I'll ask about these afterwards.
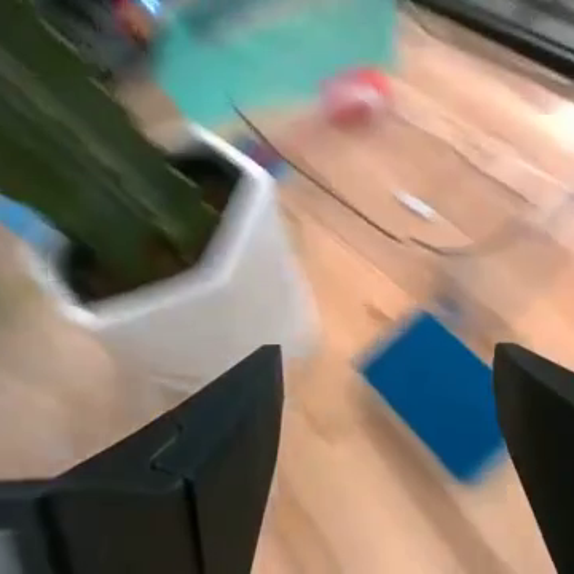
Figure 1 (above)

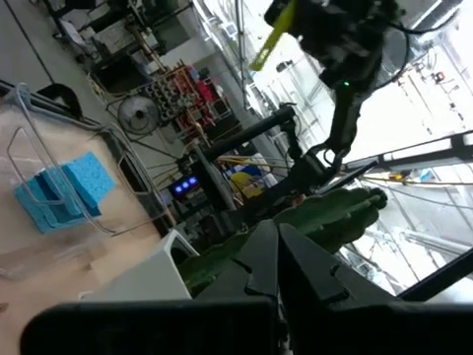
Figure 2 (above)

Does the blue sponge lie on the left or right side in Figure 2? left
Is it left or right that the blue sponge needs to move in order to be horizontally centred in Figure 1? left
